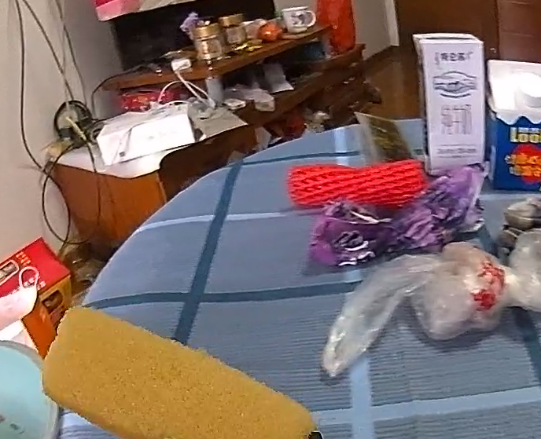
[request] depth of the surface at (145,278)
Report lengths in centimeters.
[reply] Around 34.8cm.
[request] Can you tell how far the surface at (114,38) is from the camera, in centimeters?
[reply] Around 142.2cm.
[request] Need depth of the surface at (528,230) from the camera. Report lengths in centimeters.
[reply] Around 29.2cm.
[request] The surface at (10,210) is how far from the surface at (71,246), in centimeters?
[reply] Around 26.4cm.
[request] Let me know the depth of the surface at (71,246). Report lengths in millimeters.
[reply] Around 1541mm.
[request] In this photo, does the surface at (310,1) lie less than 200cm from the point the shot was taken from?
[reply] No.
